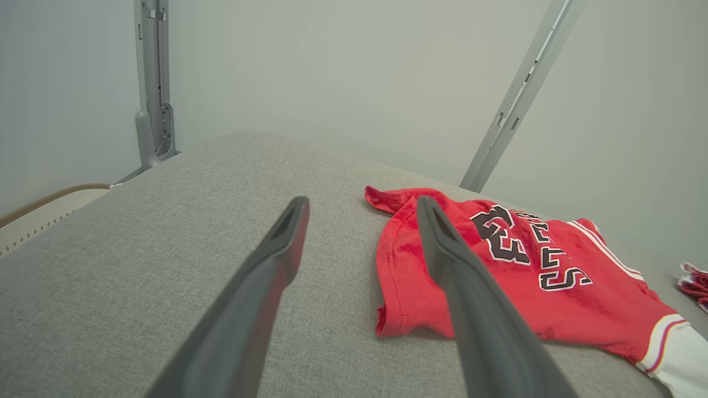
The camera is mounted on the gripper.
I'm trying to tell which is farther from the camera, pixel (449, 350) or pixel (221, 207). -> pixel (221, 207)
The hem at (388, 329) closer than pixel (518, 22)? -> yep
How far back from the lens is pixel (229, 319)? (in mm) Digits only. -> 59
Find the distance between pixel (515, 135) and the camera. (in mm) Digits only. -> 785
